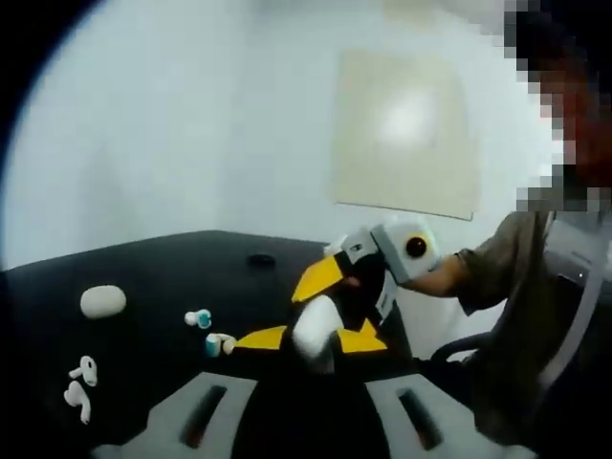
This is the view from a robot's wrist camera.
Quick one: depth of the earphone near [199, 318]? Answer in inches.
6.0 in

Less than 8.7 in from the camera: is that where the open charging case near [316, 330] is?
Yes

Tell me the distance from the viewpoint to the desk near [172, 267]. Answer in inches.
11.7 in

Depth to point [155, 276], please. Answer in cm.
24.0 cm

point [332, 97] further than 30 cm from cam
Yes

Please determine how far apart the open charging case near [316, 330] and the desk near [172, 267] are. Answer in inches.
12.3 in

